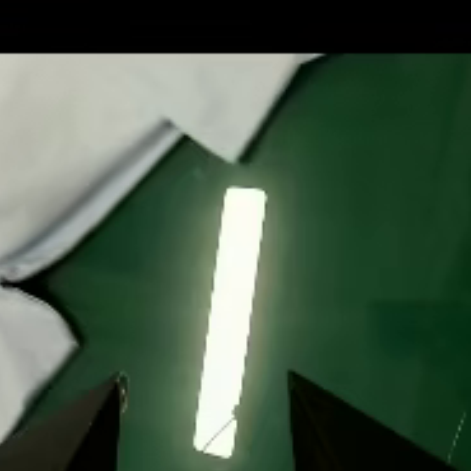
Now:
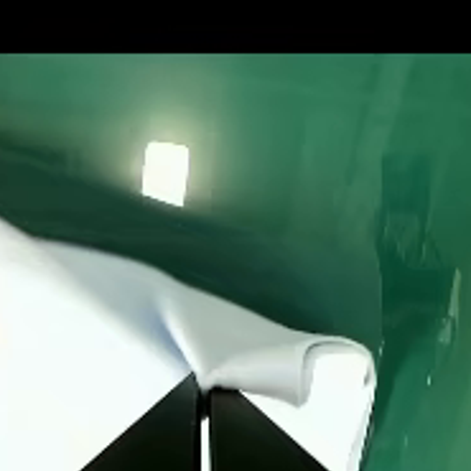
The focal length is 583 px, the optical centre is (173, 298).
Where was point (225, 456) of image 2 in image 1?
on the gripper
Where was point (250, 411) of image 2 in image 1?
on the gripper
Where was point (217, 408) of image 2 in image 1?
on the gripper
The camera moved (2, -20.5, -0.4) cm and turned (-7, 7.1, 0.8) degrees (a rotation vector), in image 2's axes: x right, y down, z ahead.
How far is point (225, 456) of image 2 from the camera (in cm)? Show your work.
Match in image 1: it moves with the camera, so can't triangulate
Estimated depth ≈ 12.0 cm
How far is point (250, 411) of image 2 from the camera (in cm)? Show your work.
Match in image 1: it moves with the camera, so can't triangulate
Estimated depth ≈ 13.6 cm
